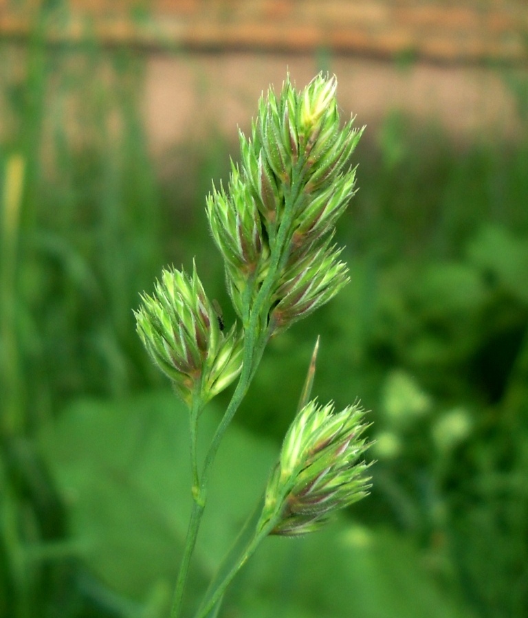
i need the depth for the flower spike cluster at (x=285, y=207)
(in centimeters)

14.1 centimeters

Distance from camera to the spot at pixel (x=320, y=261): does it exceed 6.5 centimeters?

Yes

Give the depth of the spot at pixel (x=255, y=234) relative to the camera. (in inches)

5.7 inches

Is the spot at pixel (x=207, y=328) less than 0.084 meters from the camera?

No

